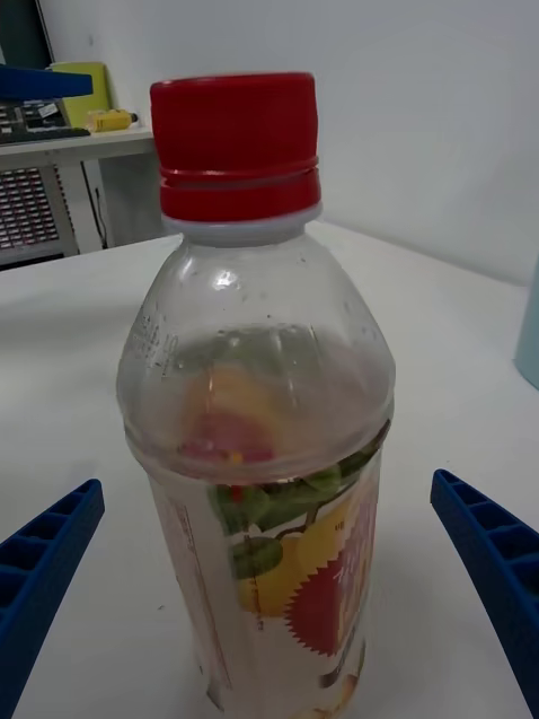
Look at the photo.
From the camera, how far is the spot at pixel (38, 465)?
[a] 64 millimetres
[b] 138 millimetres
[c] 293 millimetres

c

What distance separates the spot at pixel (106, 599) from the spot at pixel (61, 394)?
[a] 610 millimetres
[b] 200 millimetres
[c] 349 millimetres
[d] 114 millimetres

b

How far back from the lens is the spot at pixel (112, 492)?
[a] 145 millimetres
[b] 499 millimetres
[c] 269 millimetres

c

